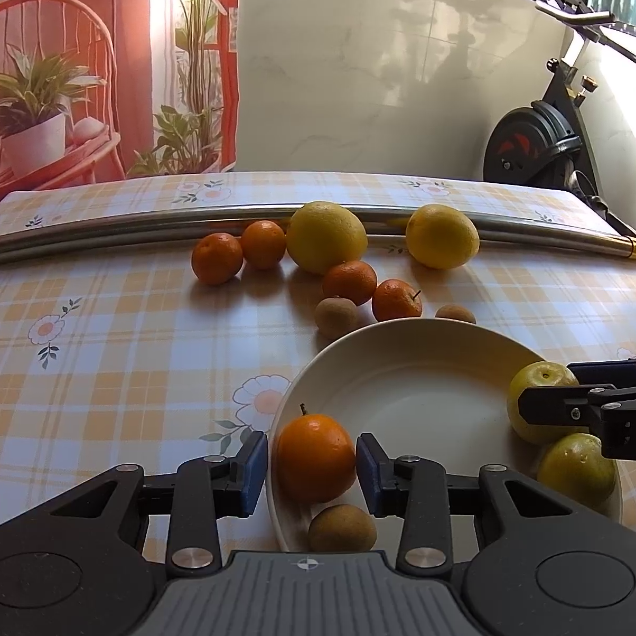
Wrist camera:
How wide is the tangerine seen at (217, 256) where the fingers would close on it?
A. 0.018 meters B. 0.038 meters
B.
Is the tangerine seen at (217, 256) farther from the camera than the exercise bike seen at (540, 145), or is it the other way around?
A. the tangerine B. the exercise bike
B.
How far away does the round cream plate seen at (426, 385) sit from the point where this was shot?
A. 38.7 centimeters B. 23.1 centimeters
B.
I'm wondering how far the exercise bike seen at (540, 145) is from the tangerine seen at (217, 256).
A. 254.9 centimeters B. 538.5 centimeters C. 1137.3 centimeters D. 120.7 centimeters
D.
